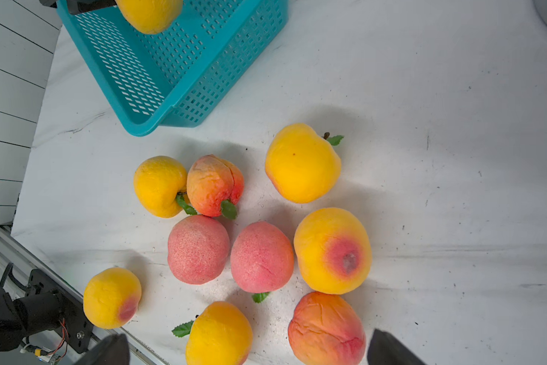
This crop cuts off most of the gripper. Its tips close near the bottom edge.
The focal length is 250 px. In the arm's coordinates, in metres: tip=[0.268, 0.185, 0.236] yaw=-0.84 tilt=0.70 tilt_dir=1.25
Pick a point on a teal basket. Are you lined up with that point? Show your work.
Teal basket: at (163, 77)
Where the gripper would land if lowered straight down: (312, 284)
Error right in the picture ≈ -0.232 m
Error up in the picture ≈ 0.278 m
Picture right, in the arm's axes = (cos(yaw), sin(yaw)) = (cos(-0.84), sin(-0.84)) = (0.667, -0.745)
Picture up, in the arm's axes = (-sin(yaw), cos(yaw)) = (0.745, 0.667)
Move = error right · picture right + error up · picture up = -0.232 · (0.667, -0.745) + 0.278 · (0.745, 0.667) = (0.052, 0.358) m
New position = tip + move = (0.268, 0.185) + (0.052, 0.358) = (0.320, 0.543) m
Distance to move = √(0.052² + 0.358²) = 0.362 m
Lined up (within 0.02 m)? 0.362 ≥ 0.02, so no
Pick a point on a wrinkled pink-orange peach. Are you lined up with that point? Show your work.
Wrinkled pink-orange peach: at (216, 182)
Where the gripper would land if lowered straight down: (312, 284)
Error right in the picture ≈ -0.104 m
Error up in the picture ≈ 0.098 m
Picture right, in the arm's axes = (cos(yaw), sin(yaw)) = (cos(-0.84), sin(-0.84)) = (0.667, -0.745)
Picture up, in the arm's axes = (-sin(yaw), cos(yaw)) = (0.745, 0.667)
Move = error right · picture right + error up · picture up = -0.104 · (0.667, -0.745) + 0.098 · (0.745, 0.667) = (0.004, 0.143) m
New position = tip + move = (0.268, 0.185) + (0.004, 0.143) = (0.272, 0.328) m
Distance to move = √(0.004² + 0.143²) = 0.143 m
Lined up (within 0.02 m)? 0.143 ≥ 0.02, so no
